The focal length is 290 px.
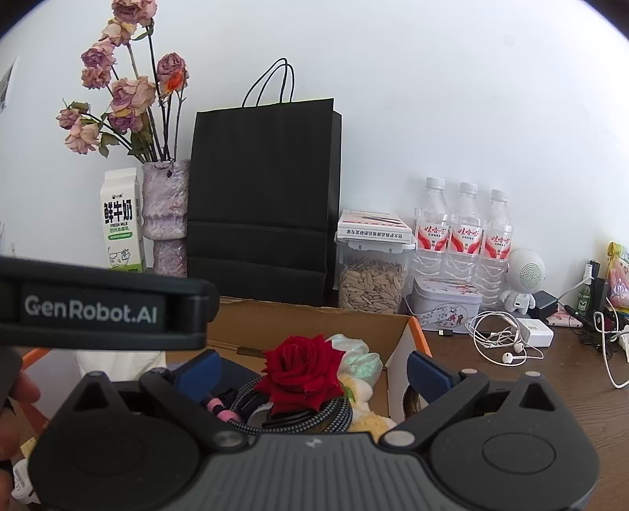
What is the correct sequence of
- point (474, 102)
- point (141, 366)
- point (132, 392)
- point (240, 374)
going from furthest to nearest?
point (474, 102) > point (240, 374) > point (141, 366) > point (132, 392)

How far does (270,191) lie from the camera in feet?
1.418

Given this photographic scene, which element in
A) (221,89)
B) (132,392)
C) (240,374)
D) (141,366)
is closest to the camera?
(132,392)

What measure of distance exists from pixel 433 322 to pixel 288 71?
522 millimetres

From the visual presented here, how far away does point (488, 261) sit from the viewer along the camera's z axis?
44.8cm

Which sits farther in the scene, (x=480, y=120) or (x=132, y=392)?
(x=480, y=120)

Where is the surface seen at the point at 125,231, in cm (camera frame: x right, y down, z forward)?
(-35.7, -9.8, 46.1)

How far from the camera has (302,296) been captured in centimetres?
46.6

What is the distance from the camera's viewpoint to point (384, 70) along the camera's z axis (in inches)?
16.71

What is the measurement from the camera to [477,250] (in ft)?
1.478

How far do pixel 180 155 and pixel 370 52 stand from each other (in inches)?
17.70

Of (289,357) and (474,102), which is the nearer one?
(289,357)

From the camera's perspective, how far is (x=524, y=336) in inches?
14.43

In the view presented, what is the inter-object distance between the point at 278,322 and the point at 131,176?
1.370 ft

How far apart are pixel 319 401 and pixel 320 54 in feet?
1.896

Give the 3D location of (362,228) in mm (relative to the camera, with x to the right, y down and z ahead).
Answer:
(61, -72, 371)

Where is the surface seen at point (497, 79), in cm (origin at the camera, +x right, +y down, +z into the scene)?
(35.0, -39.3, 37.6)

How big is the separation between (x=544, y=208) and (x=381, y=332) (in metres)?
0.450

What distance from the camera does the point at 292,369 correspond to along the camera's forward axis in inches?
6.86

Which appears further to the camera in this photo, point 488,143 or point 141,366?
point 488,143

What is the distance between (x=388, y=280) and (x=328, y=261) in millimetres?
95

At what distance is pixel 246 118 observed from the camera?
1.350 ft

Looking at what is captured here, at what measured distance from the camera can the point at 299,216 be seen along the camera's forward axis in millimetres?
432
